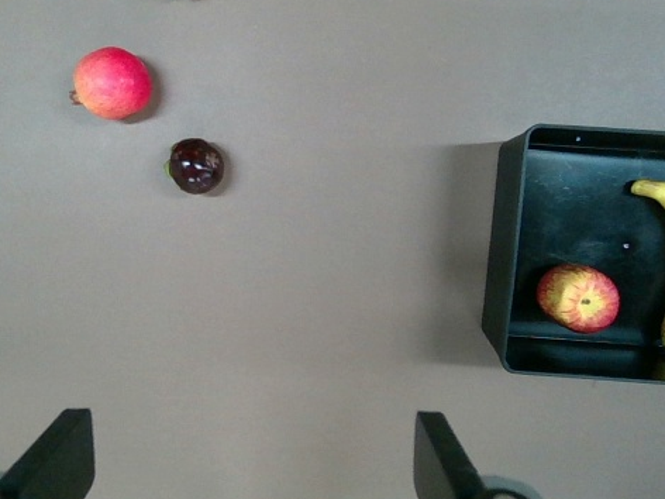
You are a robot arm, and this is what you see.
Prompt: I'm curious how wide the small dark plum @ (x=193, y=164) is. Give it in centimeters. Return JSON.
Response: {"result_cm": 6.3}

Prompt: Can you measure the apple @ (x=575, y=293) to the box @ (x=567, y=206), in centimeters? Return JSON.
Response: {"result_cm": 11.0}

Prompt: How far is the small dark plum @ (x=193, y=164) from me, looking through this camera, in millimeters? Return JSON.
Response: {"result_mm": 578}

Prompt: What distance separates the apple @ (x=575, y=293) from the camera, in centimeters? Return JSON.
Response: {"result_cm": 55.7}

